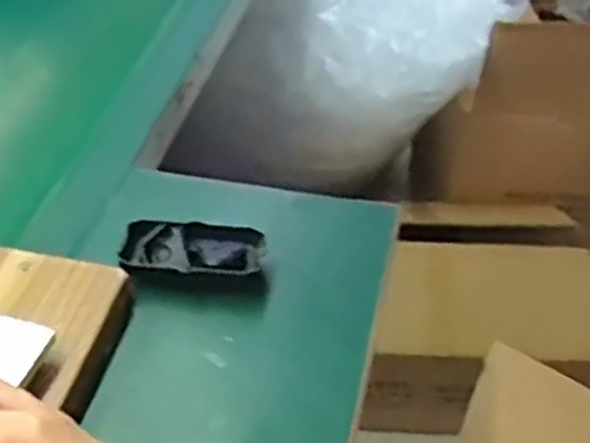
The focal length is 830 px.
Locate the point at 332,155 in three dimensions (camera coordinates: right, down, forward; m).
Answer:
(0.067, -0.120, 1.527)

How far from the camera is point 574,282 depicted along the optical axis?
4.963 feet

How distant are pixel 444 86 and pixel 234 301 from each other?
85.1 centimetres

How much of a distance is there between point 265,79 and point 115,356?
0.871 metres

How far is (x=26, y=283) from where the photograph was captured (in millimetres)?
604

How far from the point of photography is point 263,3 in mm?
1253

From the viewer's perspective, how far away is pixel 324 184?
163.5 cm

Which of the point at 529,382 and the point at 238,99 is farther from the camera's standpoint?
the point at 238,99

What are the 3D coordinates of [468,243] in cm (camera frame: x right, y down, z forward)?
(28.6, 3.7, 138.7)

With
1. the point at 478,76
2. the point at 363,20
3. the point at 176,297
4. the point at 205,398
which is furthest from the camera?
the point at 478,76

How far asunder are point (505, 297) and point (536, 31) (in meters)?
0.470

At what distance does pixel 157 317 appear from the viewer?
0.620 meters

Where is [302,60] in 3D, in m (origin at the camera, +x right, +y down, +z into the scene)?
(0.011, -0.252, 1.321)

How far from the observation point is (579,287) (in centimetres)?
153.2

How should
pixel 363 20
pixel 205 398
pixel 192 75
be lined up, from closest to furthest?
pixel 205 398, pixel 192 75, pixel 363 20

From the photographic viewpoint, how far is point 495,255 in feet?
4.648

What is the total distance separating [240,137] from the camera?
61.11 inches

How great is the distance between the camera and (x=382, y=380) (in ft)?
4.397

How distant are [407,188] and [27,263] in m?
1.264

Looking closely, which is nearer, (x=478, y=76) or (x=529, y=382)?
(x=529, y=382)

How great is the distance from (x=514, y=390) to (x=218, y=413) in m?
0.528

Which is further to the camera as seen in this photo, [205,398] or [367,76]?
[367,76]

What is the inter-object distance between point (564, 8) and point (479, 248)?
0.691 meters
